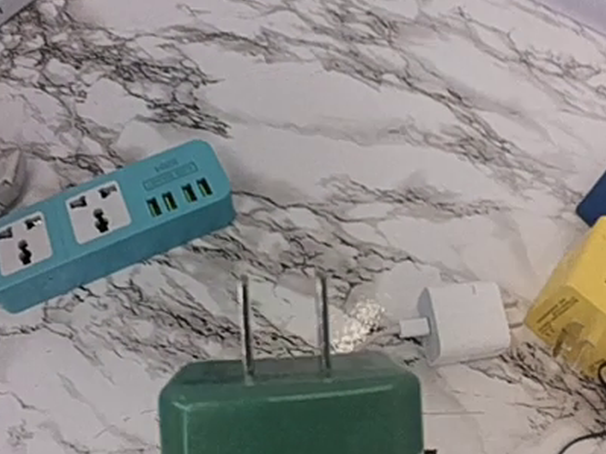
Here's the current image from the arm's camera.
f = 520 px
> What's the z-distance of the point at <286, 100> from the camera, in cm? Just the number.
37.8
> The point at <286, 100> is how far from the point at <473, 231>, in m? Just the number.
0.163
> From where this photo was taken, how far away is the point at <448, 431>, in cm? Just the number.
26.4
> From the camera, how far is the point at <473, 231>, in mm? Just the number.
328
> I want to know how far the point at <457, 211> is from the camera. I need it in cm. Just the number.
33.6
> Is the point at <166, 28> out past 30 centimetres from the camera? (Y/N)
Y
